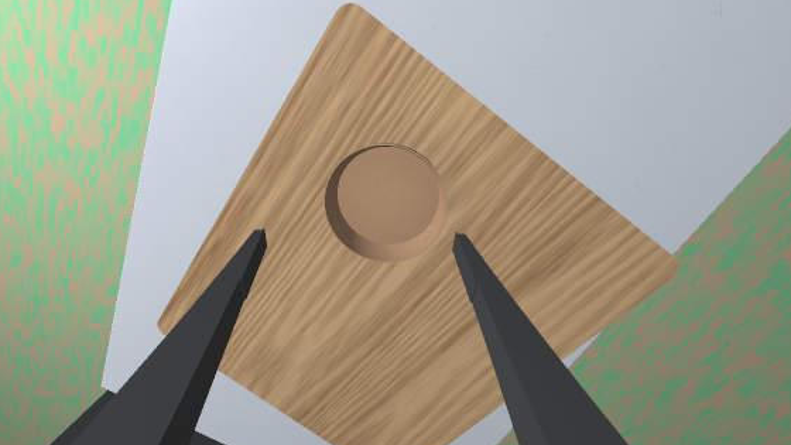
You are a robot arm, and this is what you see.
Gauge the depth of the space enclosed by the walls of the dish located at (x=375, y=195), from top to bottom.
2.7 cm
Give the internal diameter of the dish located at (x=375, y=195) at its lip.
10.8 cm
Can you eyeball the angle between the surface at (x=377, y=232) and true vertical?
90°
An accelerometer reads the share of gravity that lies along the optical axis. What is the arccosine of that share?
22°
